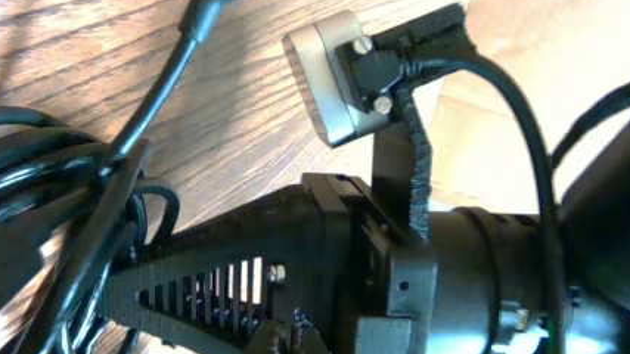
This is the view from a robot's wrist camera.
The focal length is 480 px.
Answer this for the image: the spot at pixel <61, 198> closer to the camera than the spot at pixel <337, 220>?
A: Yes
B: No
A
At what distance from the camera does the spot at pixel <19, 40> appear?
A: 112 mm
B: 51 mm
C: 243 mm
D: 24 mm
A
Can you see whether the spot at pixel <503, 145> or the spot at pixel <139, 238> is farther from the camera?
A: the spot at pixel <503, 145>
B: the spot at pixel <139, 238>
A
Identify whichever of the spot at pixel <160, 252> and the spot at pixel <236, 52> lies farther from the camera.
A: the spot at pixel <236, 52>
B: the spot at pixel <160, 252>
A
